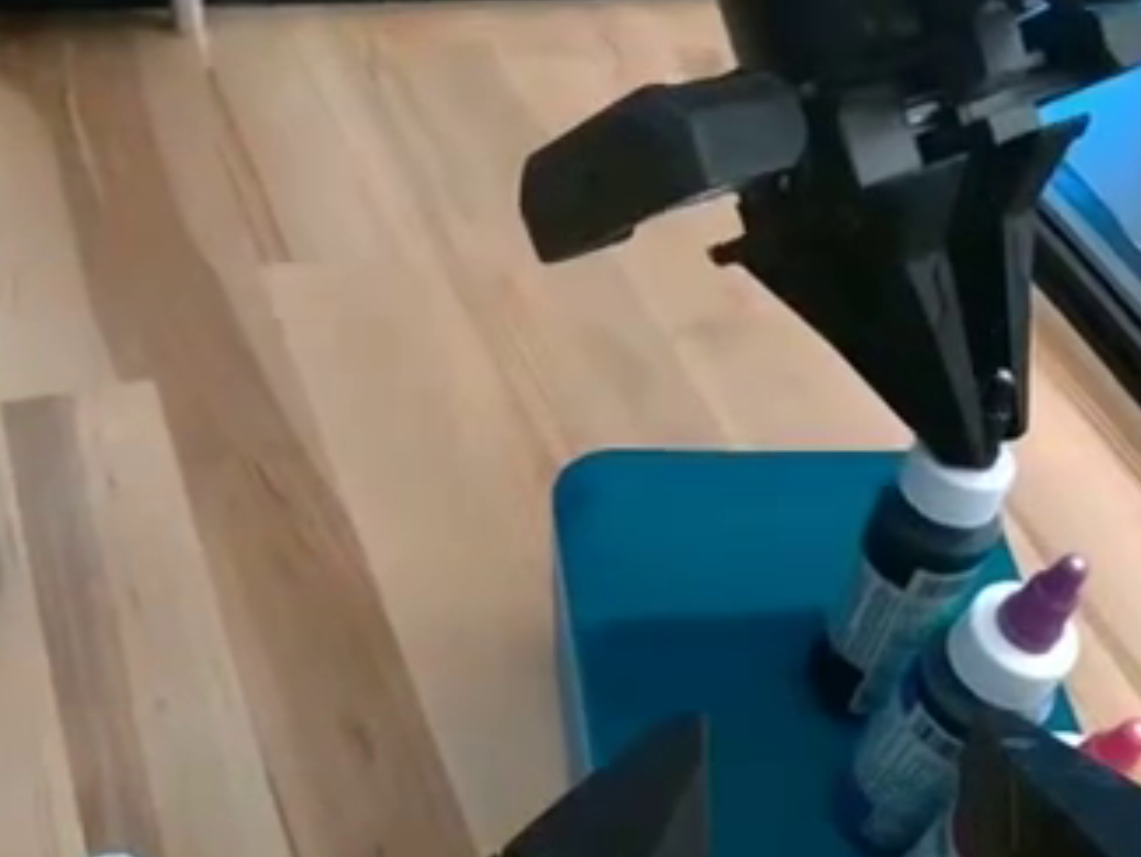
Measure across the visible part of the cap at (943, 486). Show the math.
Real size: about 2.6 cm
Opposite edges: (901, 486), (1009, 486)
Size in the image = 1009 - 901 = 108 px
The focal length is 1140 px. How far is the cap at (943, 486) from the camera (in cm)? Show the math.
Depth = focal length * real size / size in the image = 1140 * 2.6 / 108 = 27.4 cm
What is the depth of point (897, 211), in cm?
23.7
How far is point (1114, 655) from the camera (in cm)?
39.4
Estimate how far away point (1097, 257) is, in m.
0.511
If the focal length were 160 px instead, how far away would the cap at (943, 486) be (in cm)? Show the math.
Depth = focal length * real size / size in the image = 160 * 2.6 / 108 = 3.9 cm
